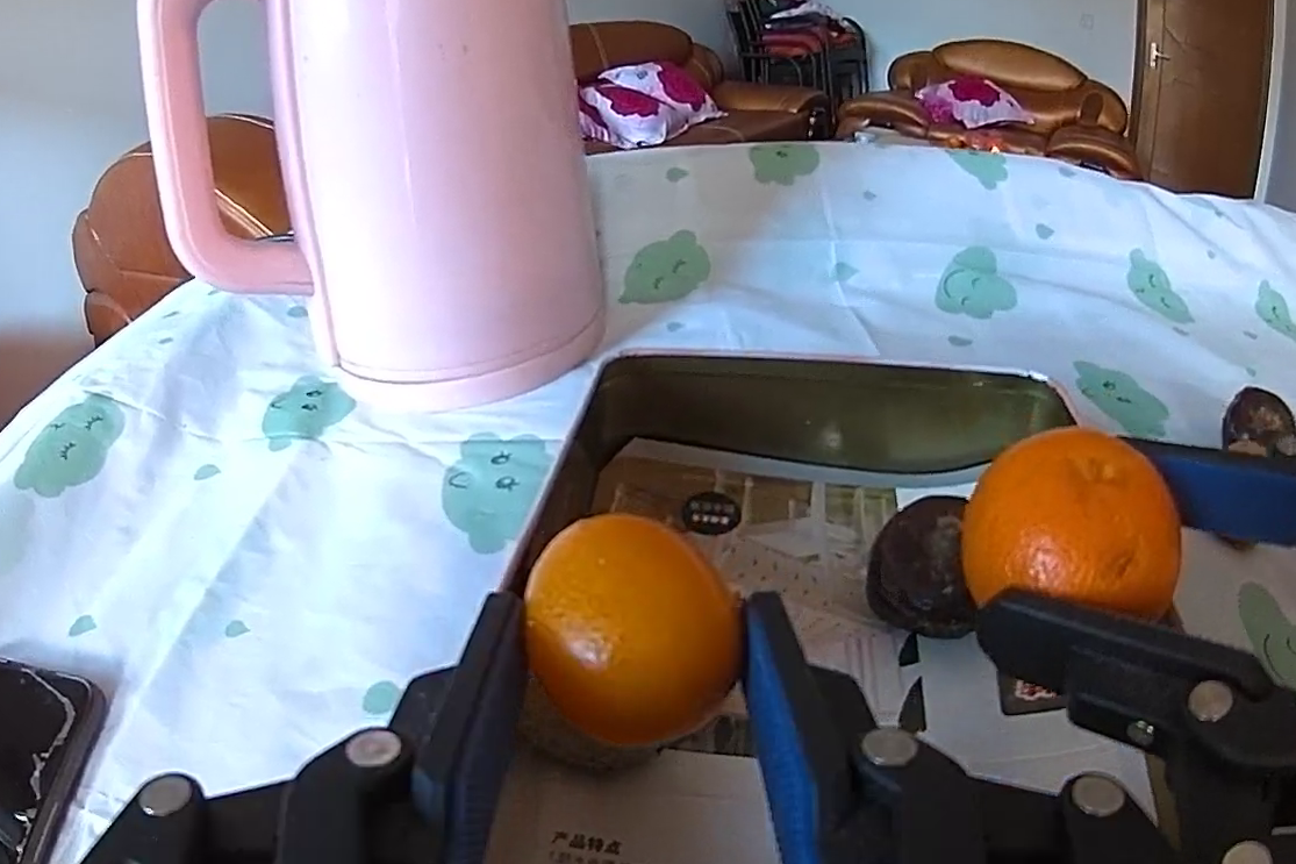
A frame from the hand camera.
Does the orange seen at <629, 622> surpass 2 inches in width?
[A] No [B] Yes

A

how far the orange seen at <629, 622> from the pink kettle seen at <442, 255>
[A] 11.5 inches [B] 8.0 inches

B

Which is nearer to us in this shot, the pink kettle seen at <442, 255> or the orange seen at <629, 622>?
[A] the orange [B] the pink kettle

A

